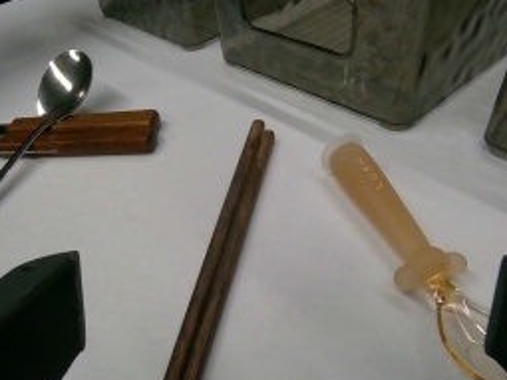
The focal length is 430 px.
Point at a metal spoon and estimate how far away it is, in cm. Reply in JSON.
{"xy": [66, 80], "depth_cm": 26.5}
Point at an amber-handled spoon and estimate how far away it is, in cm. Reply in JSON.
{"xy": [428, 267], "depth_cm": 15.3}
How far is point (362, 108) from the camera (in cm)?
23.1
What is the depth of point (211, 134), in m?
0.245
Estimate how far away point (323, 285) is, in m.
0.165
